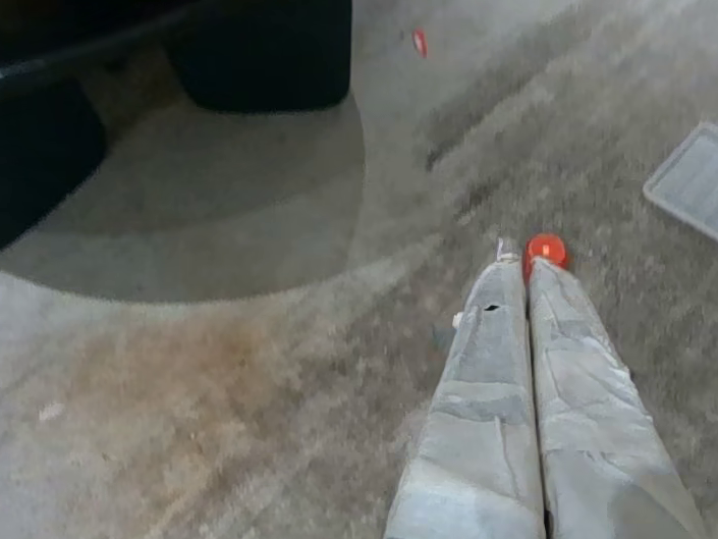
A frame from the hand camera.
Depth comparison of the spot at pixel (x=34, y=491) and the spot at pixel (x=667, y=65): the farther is the spot at pixel (x=667, y=65).
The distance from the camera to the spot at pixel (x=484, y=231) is 89.1 centimeters.
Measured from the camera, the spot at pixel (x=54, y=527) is 74.4 centimeters away.
